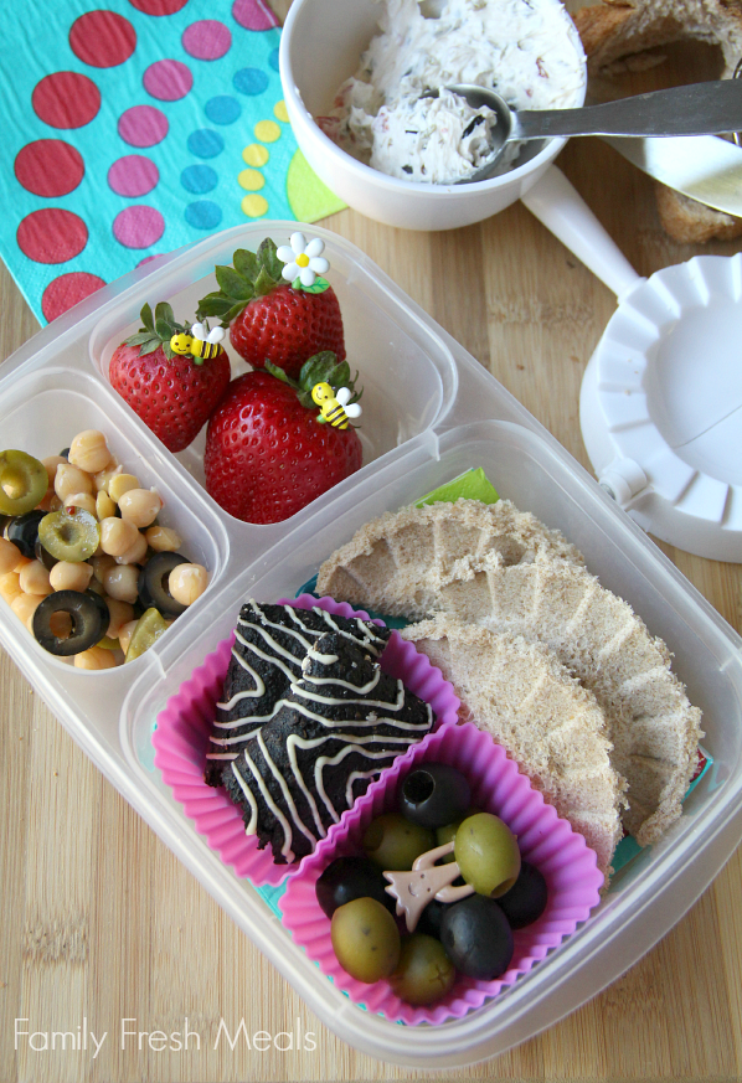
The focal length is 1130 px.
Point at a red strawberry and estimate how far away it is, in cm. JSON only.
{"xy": [277, 444], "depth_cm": 31.0}
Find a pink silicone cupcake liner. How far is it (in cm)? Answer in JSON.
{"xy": [488, 797], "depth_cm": 28.9}
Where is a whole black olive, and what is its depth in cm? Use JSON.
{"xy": [477, 937], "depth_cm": 25.5}
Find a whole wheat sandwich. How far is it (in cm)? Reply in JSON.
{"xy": [537, 613], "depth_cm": 29.4}
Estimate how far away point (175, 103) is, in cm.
37.9
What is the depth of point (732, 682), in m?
0.299
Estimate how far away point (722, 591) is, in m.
0.346
